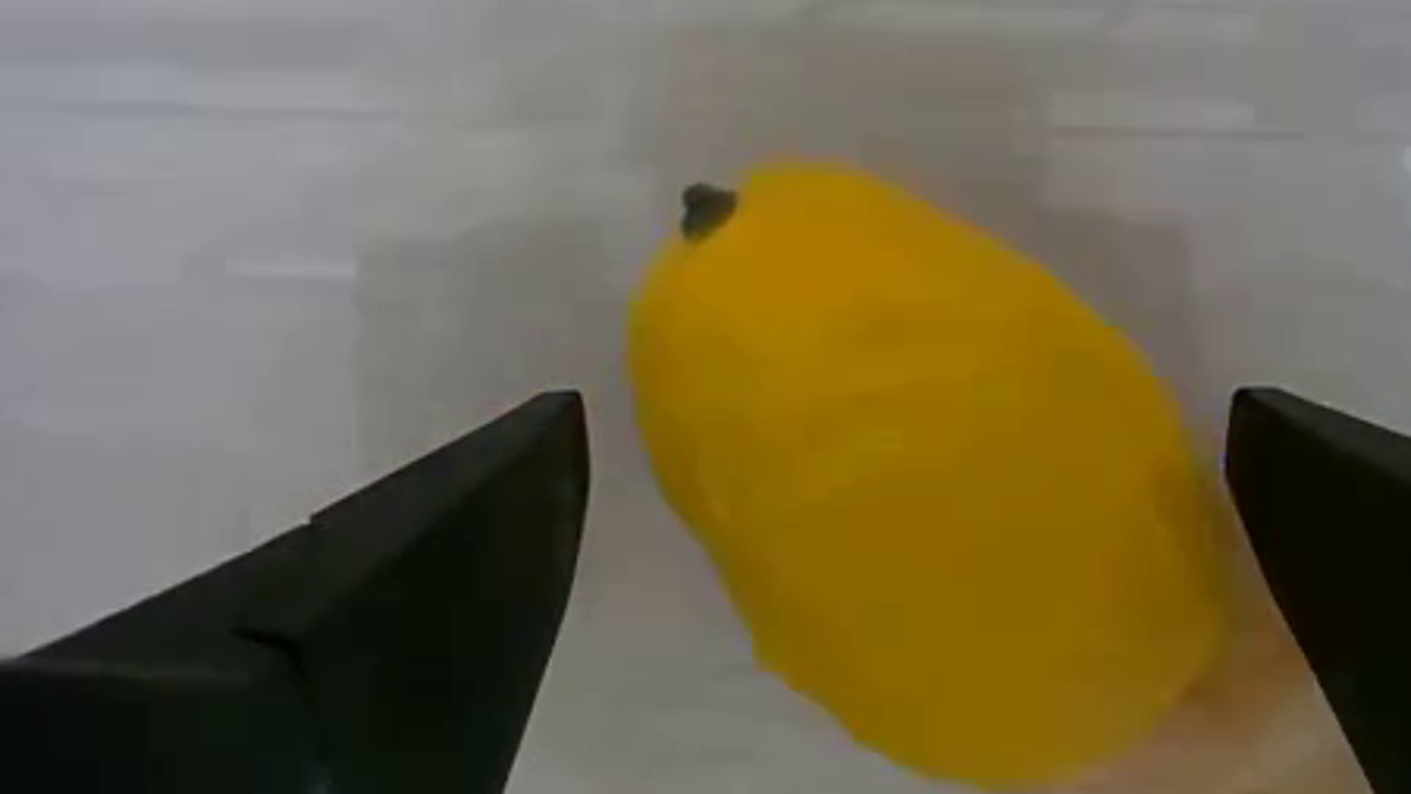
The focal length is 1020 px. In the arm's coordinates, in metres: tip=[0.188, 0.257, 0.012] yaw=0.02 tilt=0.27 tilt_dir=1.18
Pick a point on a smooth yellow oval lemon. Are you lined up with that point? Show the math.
Smooth yellow oval lemon: pixel (914, 469)
Going straight down, the gripper lands at: (905, 451)
Offset right in the picture ≈ -0.002 m
Offset up in the picture ≈ 0.003 m
Picture right, in the arm's axes = (cos(yaw), sin(yaw)) = (cos(0.02), sin(0.02)) = (1.000, 0.020)
Picture up, in the arm's axes = (-sin(yaw), cos(yaw)) = (-0.020, 1.000)
Move = offset right × picture right + offset up × picture up = -0.002 × (1.000, 0.020) + 0.003 × (-0.020, 1.000) = (-0.002, 0.003) m
Target = tip + move = (0.188, 0.257) + (-0.002, 0.003) = (0.186, 0.260) m
Distance to move = √((-0.002)² + 0.003²) = 0.004 m
Lined up (within 0.02 m)? 0.004 < 0.02, so yes
